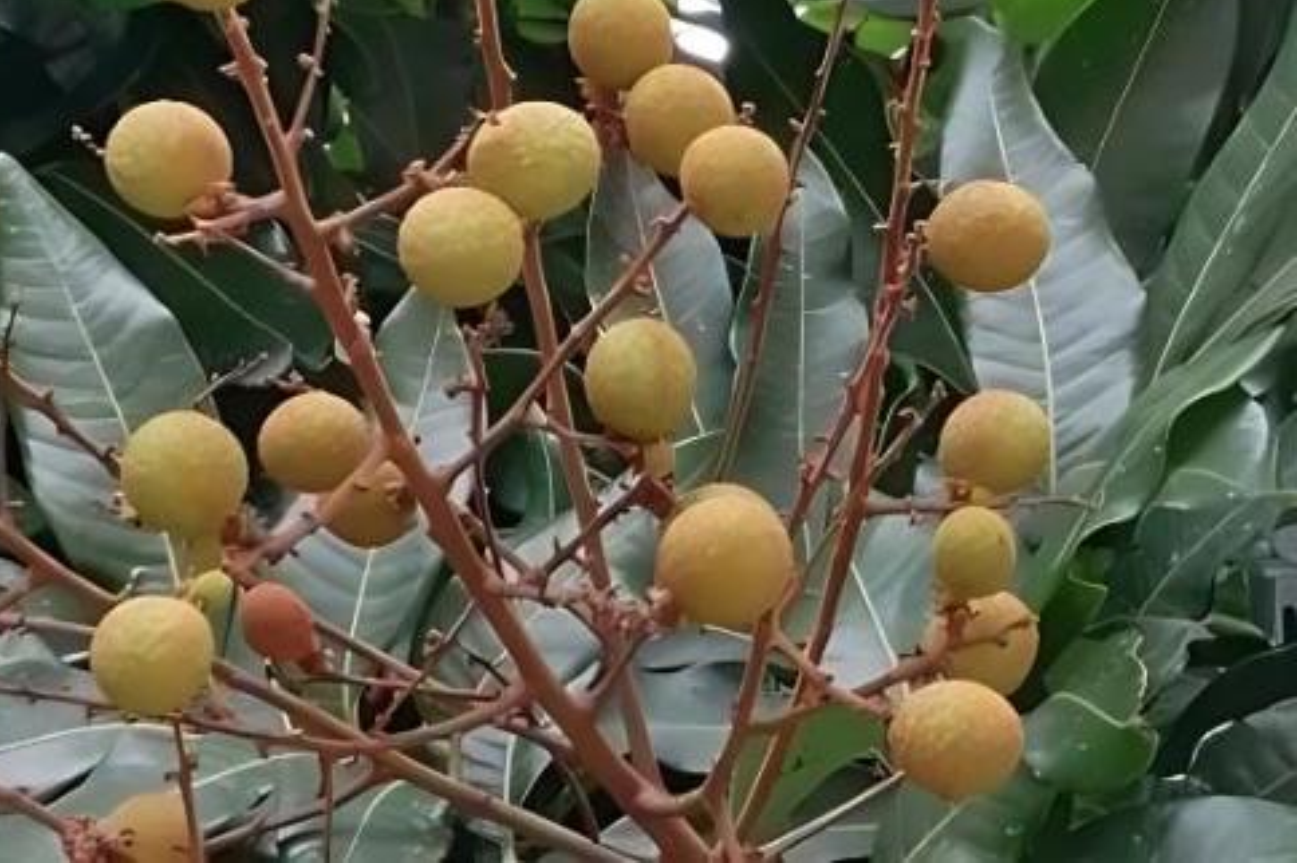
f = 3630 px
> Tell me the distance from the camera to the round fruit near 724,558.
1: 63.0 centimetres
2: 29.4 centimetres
1: 63.0 centimetres
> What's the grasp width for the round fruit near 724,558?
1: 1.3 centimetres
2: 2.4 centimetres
2: 2.4 centimetres
